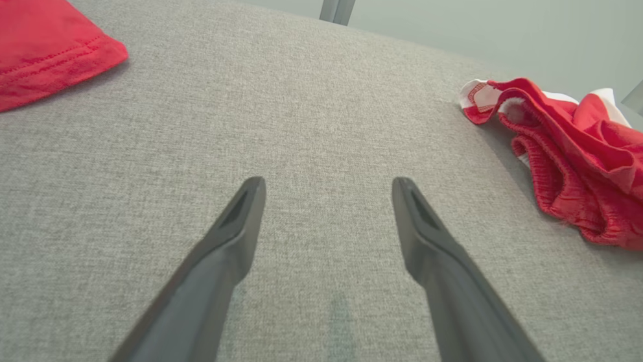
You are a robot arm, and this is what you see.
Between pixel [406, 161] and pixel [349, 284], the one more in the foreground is pixel [349, 284].
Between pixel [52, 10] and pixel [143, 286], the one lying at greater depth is pixel [52, 10].
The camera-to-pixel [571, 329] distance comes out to 17 cm.
